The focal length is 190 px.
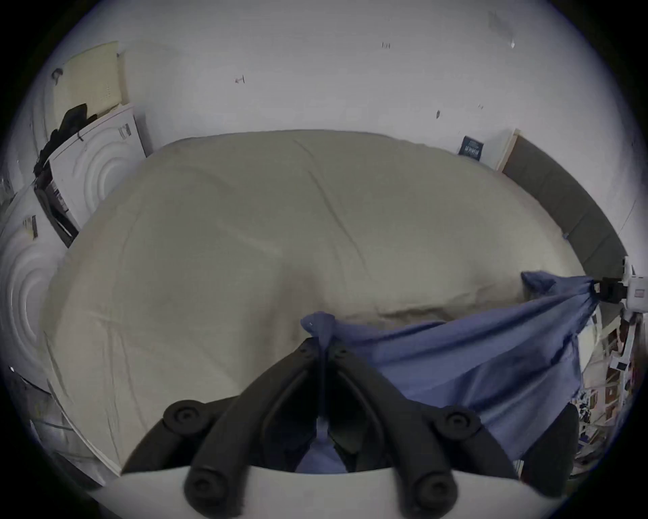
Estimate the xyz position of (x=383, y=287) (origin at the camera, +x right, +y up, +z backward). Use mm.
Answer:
(77, -35, -240)

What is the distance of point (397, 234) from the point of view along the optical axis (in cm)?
30.3

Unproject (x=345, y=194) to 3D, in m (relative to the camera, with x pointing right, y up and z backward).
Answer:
(0.041, 0.129, -0.362)

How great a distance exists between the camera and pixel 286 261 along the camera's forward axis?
0.253m

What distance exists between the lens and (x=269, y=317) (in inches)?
8.06

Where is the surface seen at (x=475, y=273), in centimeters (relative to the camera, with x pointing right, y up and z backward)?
(26.2, -2.3, -26.6)

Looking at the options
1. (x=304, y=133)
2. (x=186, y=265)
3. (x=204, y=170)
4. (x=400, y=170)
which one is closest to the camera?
(x=186, y=265)

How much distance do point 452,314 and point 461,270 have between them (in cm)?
9.1

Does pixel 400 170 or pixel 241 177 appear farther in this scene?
pixel 400 170

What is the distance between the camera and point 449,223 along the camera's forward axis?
0.341 metres

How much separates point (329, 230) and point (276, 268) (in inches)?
4.07

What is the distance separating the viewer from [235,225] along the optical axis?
287 millimetres

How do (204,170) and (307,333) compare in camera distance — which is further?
(204,170)

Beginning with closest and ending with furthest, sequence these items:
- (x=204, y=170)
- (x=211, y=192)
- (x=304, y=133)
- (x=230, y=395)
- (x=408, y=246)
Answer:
1. (x=230, y=395)
2. (x=408, y=246)
3. (x=211, y=192)
4. (x=204, y=170)
5. (x=304, y=133)

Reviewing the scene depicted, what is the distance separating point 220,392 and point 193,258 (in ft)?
0.620

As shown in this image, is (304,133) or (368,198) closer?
(368,198)

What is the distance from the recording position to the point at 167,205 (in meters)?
0.319

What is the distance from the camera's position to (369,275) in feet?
0.819

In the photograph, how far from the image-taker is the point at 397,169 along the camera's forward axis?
482 mm

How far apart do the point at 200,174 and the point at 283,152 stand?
0.241 m

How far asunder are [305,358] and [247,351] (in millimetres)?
126

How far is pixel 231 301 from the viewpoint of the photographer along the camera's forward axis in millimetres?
211

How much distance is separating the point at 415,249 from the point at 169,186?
0.588m
